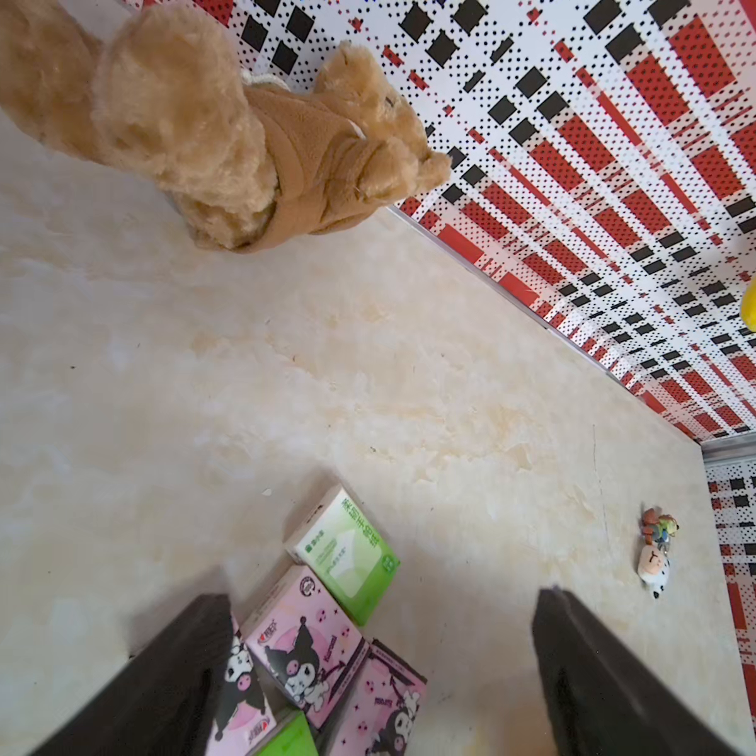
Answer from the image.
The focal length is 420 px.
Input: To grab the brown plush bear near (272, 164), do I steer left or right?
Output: Left.
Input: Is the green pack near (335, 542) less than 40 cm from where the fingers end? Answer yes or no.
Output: Yes.
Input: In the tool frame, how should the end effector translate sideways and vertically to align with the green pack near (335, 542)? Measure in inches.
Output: Left 1.2 in and down 5.6 in.
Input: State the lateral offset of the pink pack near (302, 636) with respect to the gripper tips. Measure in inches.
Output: Left 1.9 in.
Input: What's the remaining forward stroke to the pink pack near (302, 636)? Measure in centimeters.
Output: Approx. 10.4 cm.
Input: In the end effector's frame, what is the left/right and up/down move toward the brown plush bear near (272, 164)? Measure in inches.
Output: Left 2.7 in and up 3.1 in.
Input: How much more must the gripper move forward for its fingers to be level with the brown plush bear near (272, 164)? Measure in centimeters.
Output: Approx. 23.1 cm.
